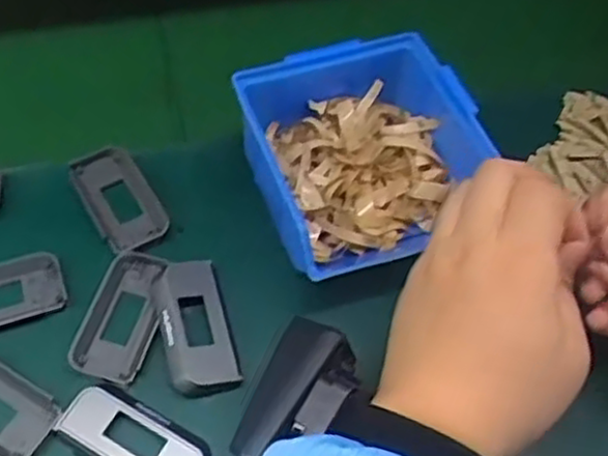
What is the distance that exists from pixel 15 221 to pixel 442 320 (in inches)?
10.52

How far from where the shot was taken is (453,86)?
1.461 ft

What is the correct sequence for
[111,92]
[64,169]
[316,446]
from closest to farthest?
[316,446], [64,169], [111,92]

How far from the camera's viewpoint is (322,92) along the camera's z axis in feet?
1.555

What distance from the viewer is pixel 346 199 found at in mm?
450

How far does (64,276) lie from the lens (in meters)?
0.429

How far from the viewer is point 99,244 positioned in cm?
44.0

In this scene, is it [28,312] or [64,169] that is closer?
[28,312]

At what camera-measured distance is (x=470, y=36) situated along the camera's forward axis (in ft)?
2.033

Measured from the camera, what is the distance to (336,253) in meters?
0.440

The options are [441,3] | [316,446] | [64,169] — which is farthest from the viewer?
[441,3]

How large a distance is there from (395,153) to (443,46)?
0.224m

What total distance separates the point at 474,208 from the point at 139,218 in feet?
0.676

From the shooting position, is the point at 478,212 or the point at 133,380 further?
the point at 133,380

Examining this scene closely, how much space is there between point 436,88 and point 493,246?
0.162 m

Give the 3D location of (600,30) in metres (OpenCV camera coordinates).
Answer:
(0.227, -0.151, 0.586)

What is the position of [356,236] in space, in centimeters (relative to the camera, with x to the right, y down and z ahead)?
(3.0, 0.5, 43.5)

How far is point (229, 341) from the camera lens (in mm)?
412

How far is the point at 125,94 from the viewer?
0.529 m

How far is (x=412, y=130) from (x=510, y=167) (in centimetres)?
13.6

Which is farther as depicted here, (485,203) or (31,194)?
(31,194)

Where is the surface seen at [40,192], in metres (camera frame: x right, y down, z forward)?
(-0.159, -0.022, 0.460)

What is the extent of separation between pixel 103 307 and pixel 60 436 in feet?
0.235
